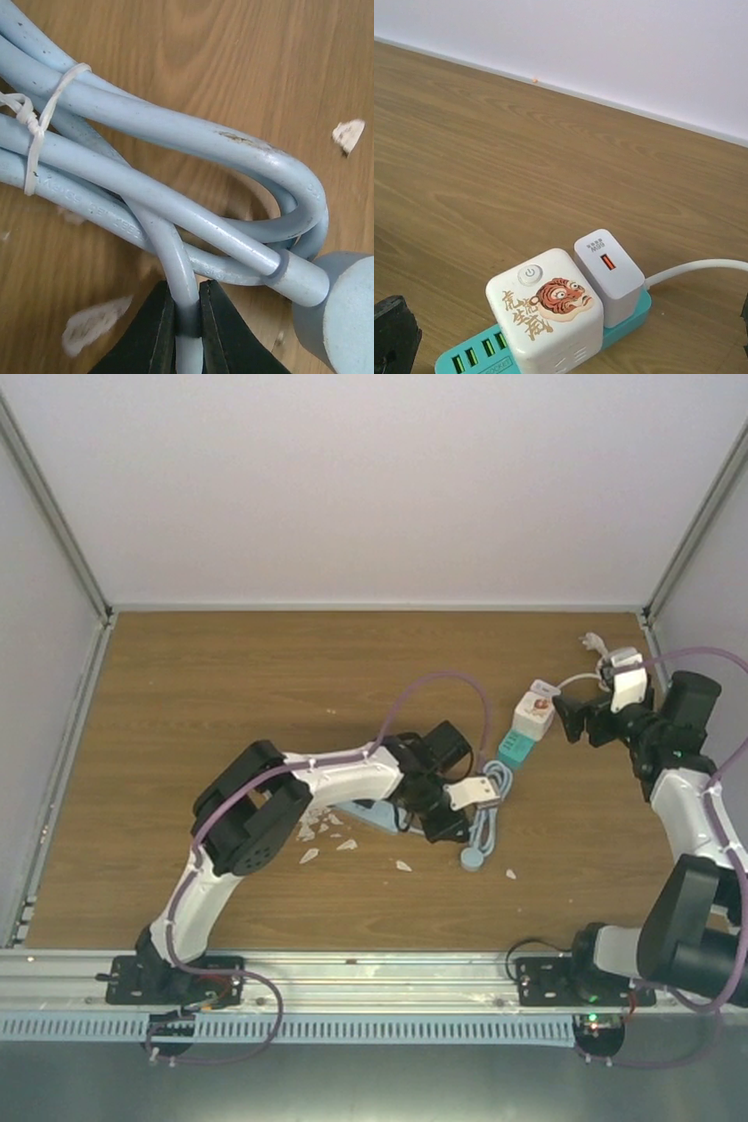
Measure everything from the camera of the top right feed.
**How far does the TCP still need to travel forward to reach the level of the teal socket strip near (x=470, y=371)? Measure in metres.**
0.083m

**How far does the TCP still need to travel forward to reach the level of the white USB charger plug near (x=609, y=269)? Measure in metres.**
0.109m

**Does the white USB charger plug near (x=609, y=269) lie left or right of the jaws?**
right

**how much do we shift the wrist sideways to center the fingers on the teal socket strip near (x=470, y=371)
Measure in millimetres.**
72mm left

